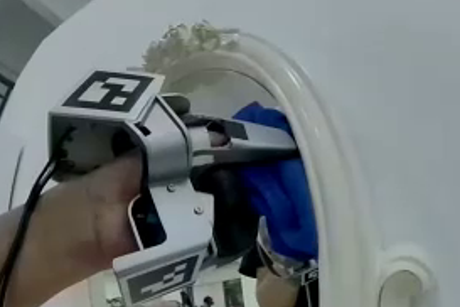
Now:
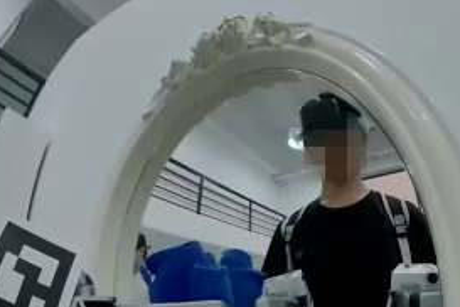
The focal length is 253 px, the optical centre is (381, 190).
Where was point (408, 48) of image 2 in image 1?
[319, 44]
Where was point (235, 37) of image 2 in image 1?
[177, 45]
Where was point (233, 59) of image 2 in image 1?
[176, 64]
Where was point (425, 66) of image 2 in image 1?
[330, 60]
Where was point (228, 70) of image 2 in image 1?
[173, 73]
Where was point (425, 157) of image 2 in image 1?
[306, 138]
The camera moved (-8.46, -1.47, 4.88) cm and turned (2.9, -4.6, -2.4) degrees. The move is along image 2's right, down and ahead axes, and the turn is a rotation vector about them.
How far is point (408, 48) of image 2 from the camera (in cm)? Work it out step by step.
Same point in image 1: (319, 44)
Lens distortion: too large to triangulate
Depth by eye ≈ 28.9 cm
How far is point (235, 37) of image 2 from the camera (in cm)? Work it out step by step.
Same point in image 1: (177, 45)
Lens distortion: too large to triangulate
Depth by eye ≈ 29.0 cm
